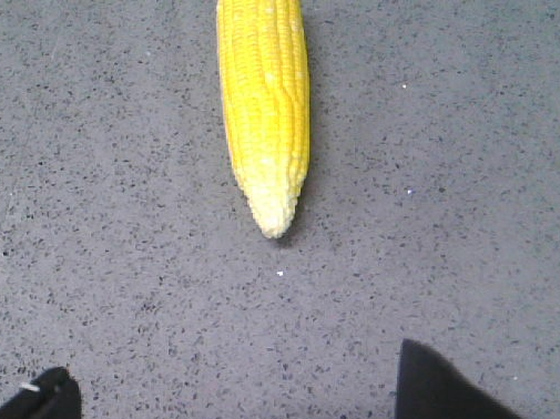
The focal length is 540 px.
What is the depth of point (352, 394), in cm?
24.3
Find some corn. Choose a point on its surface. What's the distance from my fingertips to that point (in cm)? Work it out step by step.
Where the fingertips would meet: pixel (245, 402), depth: about 11.7 cm
Corn: pixel (261, 32), depth: about 30.0 cm
Forward = object depth - fingertip depth = 30.0 - 11.7 = 18.3 cm
Right of the fingertips: about 1.3 cm
Down from the fingertips: about -15.2 cm
Straight-line distance = sqrt(forward^2 + right^2 + down^2) = sqrt(18.3^2 + 1.3^2 + (-15.2)^2) = 23.8 cm
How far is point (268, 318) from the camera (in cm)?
26.2
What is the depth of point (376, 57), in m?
0.354
